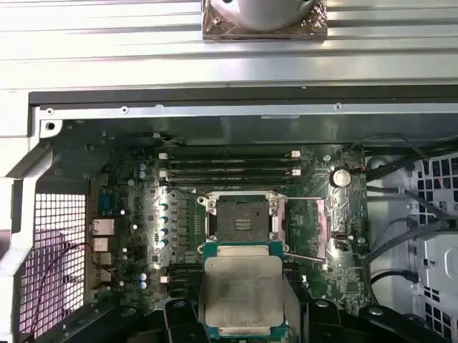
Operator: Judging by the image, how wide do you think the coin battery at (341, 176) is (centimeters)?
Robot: 2.4
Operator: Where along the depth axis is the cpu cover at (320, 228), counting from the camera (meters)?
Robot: 0.322
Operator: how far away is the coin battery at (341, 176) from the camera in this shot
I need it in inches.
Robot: 12.6
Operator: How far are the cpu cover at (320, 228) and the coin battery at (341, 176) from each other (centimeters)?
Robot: 6.3
